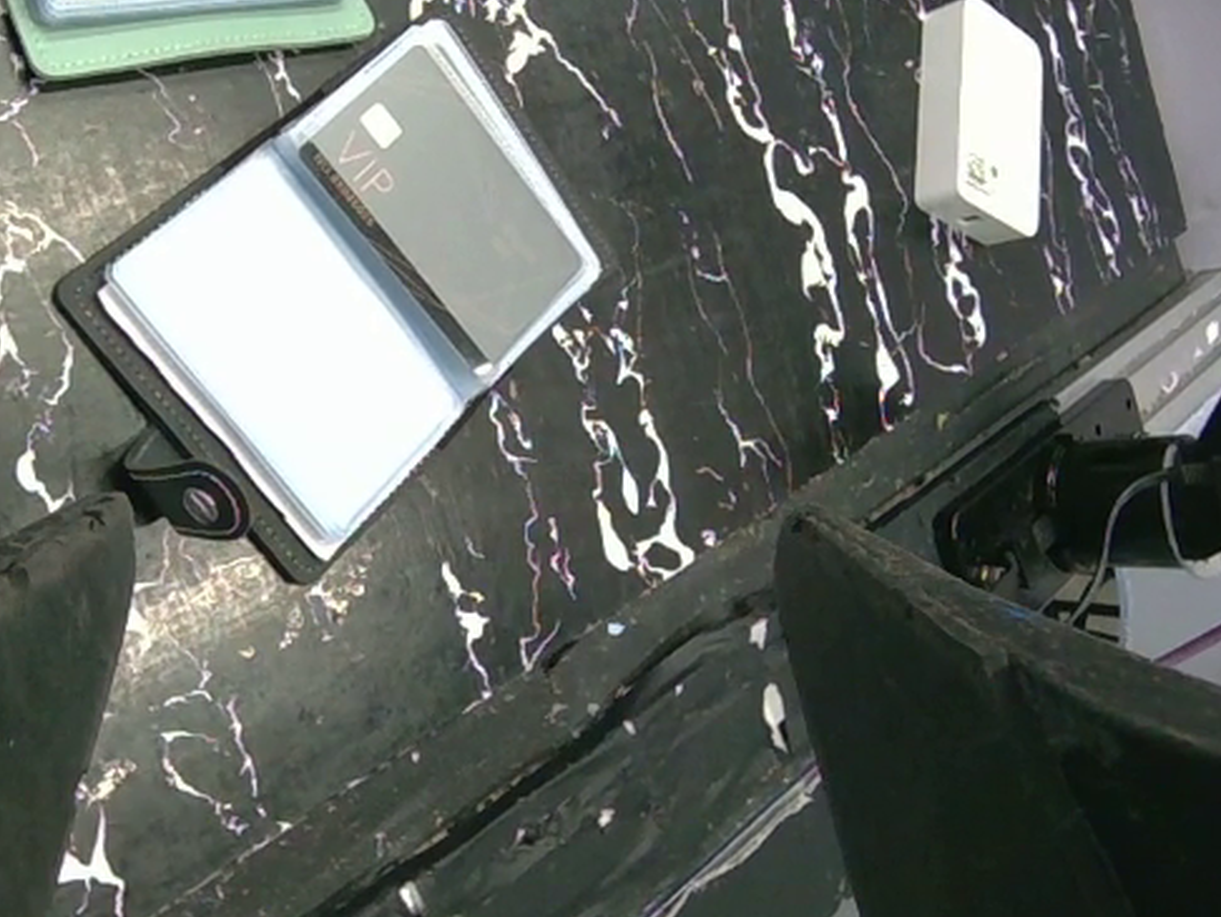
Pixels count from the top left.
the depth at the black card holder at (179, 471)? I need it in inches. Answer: 10.8 in.
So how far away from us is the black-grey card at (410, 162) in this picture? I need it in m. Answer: 0.313 m.
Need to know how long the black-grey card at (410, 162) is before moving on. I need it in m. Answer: 0.085 m.
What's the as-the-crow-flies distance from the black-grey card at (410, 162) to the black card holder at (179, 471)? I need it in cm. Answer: 11.0 cm.
